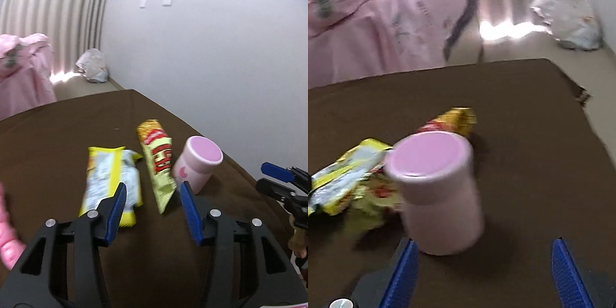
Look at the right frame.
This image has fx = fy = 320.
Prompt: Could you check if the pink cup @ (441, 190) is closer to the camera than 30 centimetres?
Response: yes

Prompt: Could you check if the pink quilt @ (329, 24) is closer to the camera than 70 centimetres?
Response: yes

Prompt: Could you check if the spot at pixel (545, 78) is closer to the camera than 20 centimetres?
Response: no

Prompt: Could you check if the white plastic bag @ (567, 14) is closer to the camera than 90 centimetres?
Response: no

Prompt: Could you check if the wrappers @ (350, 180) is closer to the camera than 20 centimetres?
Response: no

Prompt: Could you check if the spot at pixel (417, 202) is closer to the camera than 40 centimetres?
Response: yes

